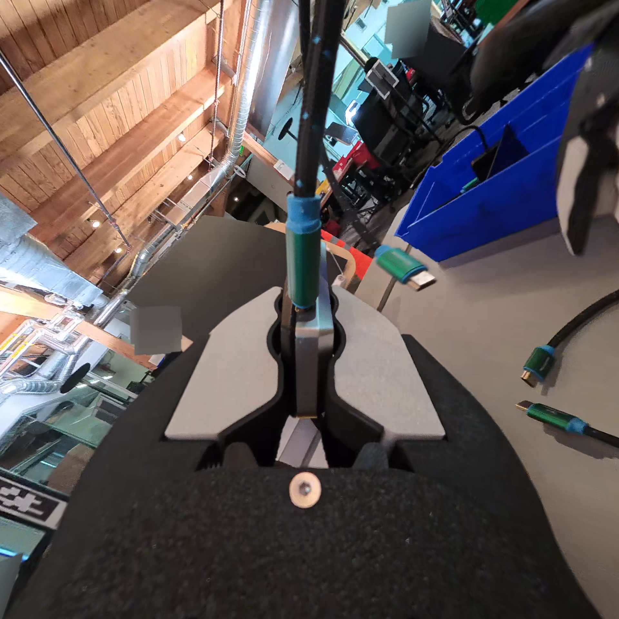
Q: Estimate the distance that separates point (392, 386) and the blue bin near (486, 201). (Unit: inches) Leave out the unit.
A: 15.3
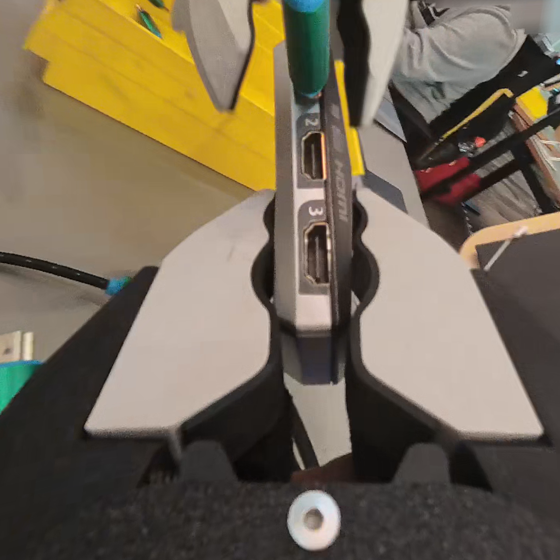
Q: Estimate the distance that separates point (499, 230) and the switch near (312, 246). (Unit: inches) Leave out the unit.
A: 16.9
